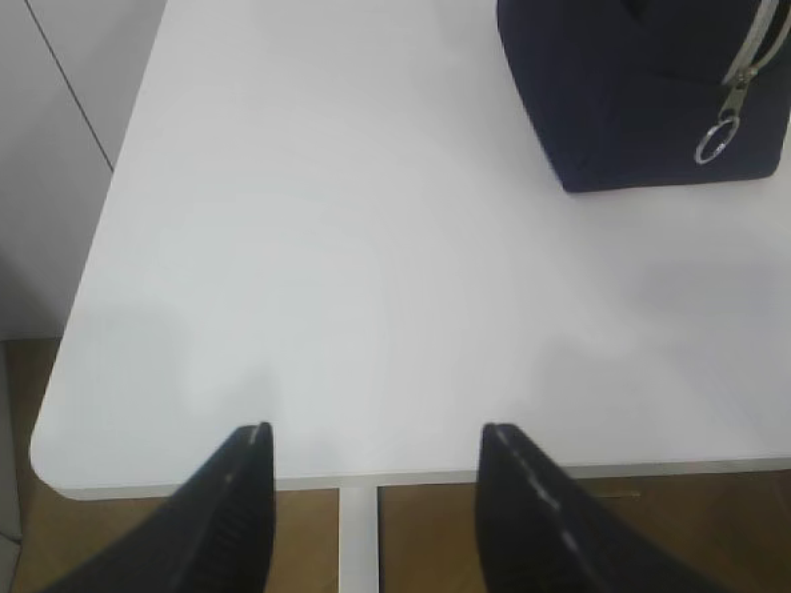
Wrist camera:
Input: Work out where to send the fingers, relative to themselves, to reach the bag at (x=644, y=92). Measure in metres. A rough figure will do. Reply in plain English.
Output: Roughly 0.14 metres to the right, 0.05 metres up and 0.25 metres forward.
